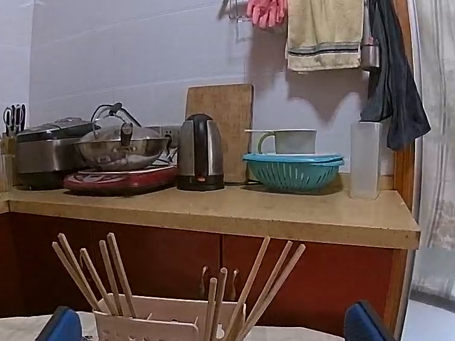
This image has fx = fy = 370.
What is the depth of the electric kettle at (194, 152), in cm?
111.8
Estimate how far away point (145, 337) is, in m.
0.417
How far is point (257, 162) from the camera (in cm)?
104.1
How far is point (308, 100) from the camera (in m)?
1.188
